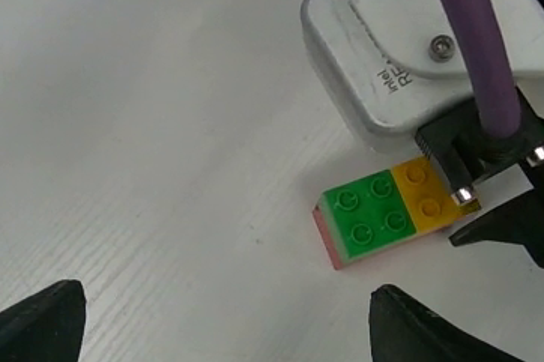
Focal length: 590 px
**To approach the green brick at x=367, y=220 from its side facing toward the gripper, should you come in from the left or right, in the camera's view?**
left

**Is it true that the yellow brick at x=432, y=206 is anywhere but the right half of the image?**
no

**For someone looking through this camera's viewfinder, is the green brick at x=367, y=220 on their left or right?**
right

